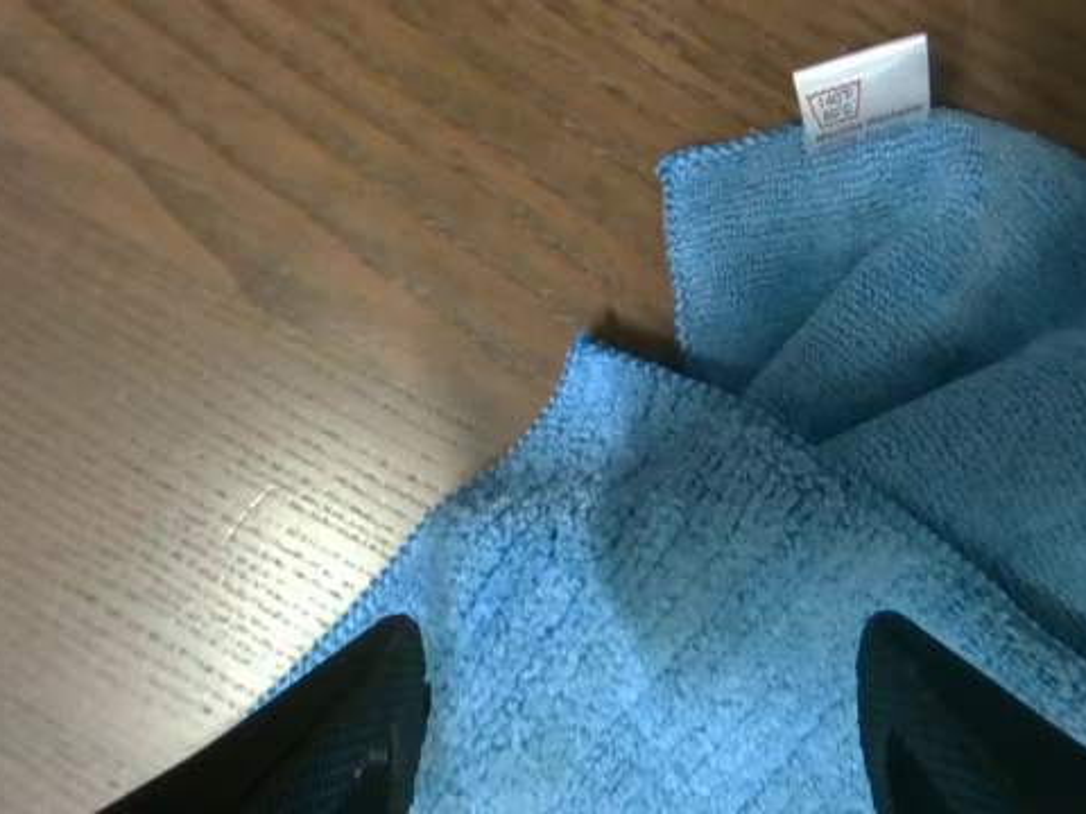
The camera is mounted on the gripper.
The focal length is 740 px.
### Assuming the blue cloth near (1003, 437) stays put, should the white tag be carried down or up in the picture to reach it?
down

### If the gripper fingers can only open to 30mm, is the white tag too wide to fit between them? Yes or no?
no

